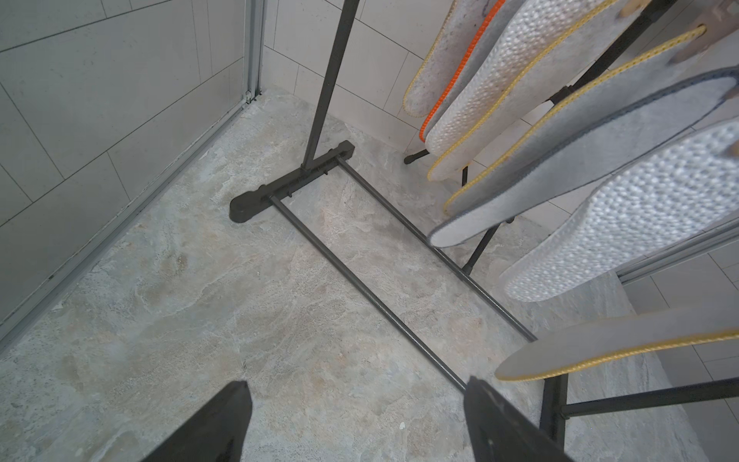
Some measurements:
estimated depth of the surface at (313, 212) (centimetres): 44
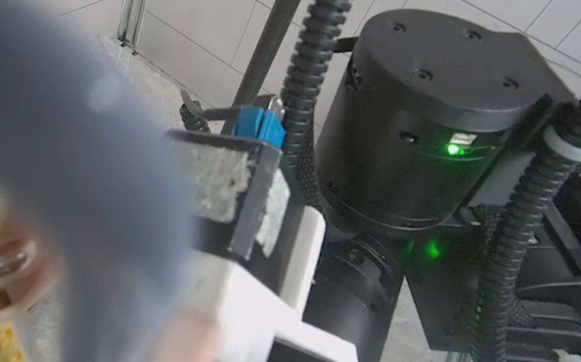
estimated depth of the surface at (198, 2) (centimetres): 80
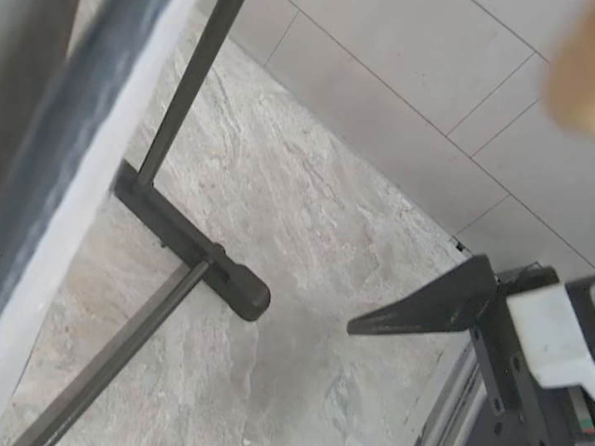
estimated depth of the surface at (472, 50) (centimetres): 74
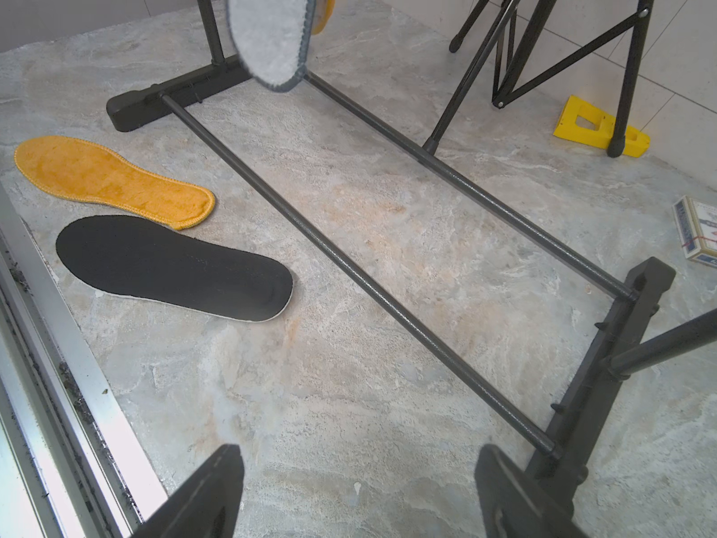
estimated depth of the surface at (568, 117) (centimetres): 48
